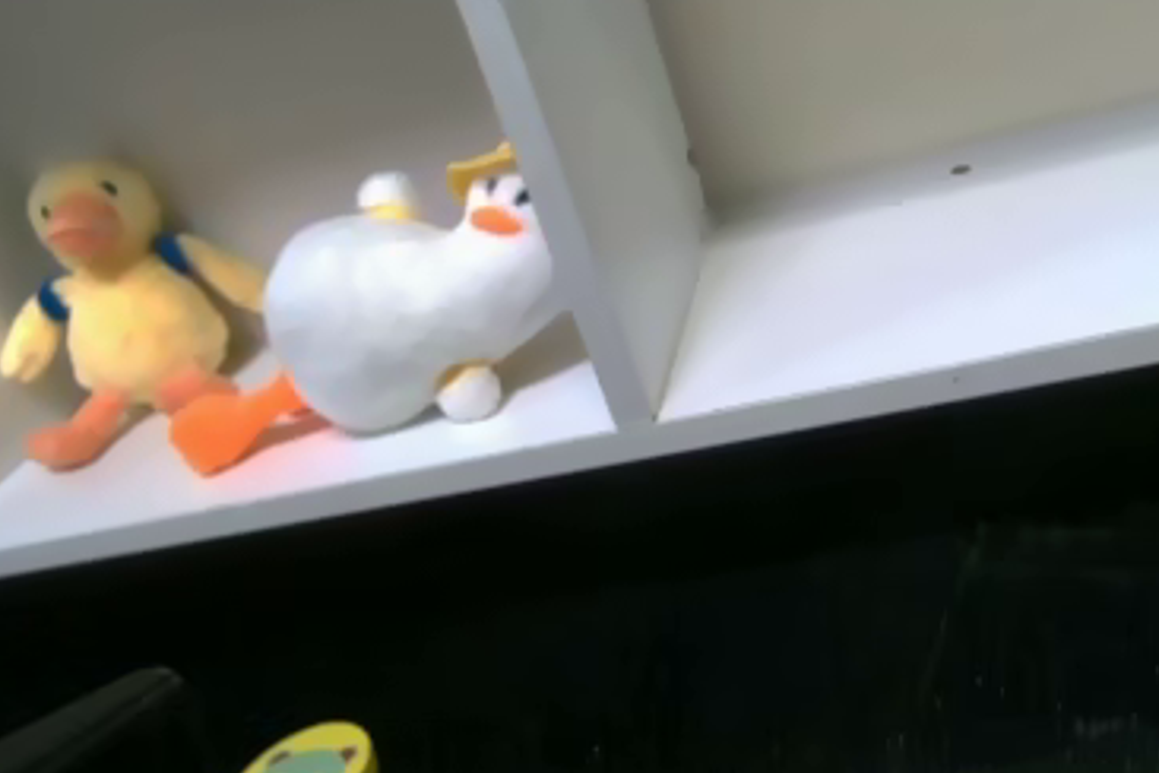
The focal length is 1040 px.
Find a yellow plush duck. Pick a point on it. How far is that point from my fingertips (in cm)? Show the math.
Where the fingertips would meet: pixel (697, 699), depth ≈ 9.9 cm
Yellow plush duck: pixel (125, 302), depth ≈ 44.5 cm
Ahead = object depth − fingertip depth = 44.5 − 9.9 = 34.6 cm
Right of the fingertips ≈ -24.6 cm
Down from the fingertips ≈ -6.4 cm
Distance = √(ahead² + right² + down²) = √(34.6² + (-24.6)² + (-6.4)²) = 42.9 cm
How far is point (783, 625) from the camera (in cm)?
35.5
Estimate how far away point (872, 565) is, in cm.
36.8
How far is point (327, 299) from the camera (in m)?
0.35
